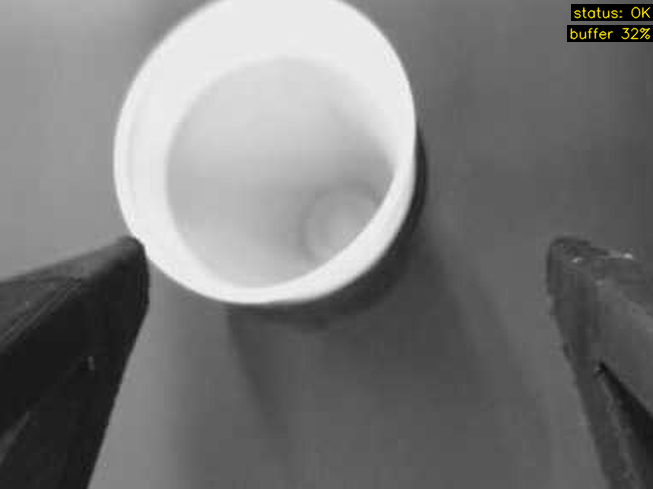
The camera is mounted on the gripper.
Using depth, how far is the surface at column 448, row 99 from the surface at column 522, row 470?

126 millimeters

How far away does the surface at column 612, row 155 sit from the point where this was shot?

357 millimeters

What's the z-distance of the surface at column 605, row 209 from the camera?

353 millimeters

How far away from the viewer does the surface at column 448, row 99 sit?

365 millimeters

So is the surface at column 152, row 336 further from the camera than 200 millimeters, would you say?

Yep

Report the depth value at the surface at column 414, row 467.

334 millimeters

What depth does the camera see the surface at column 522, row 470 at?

332 millimeters

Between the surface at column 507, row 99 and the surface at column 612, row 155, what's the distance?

40 millimeters

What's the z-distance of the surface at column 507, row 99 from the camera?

364 millimeters

